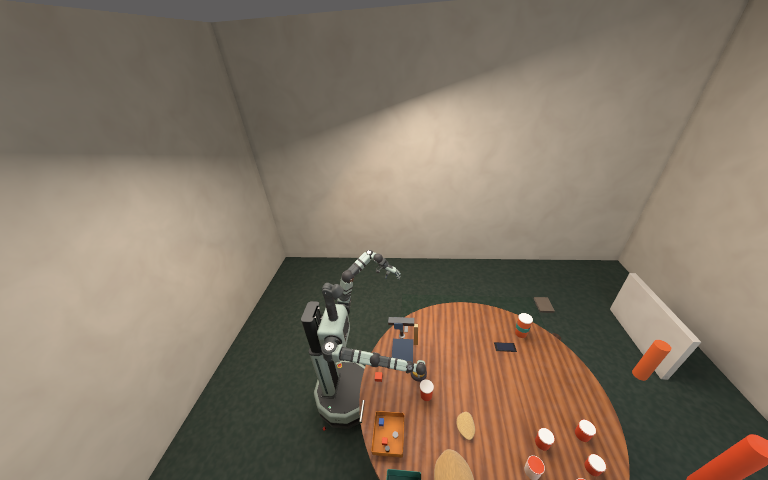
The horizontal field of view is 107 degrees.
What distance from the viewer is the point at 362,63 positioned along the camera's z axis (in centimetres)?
297.3

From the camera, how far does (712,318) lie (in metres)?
2.733

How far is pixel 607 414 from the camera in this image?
173.9cm

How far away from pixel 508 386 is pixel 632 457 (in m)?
1.263

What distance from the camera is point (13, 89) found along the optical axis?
1483 millimetres

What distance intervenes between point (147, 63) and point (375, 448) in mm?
3195

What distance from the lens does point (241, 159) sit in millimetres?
3413

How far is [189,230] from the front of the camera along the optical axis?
2634 millimetres

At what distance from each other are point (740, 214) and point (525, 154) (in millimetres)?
1858

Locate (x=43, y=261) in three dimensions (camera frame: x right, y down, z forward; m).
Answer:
(-1.913, 0.121, 1.604)

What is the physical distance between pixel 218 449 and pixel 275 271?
2274 mm

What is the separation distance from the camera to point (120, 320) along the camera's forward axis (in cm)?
202.2

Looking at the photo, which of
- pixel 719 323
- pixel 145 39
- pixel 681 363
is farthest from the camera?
pixel 719 323

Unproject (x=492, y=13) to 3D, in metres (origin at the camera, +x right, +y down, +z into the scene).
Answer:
(1.007, -2.102, 2.649)

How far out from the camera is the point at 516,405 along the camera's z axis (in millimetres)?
1814

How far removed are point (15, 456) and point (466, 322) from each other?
279.4 cm

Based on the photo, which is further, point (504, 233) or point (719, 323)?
point (504, 233)

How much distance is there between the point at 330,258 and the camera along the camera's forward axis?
446.7 centimetres

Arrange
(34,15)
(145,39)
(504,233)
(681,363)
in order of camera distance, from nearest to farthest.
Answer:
(34,15)
(145,39)
(681,363)
(504,233)

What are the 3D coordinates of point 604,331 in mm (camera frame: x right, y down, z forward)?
(2380, 988, 3081)

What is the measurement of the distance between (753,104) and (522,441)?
3353 millimetres

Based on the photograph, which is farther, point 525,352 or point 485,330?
point 485,330

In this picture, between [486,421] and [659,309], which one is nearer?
[486,421]
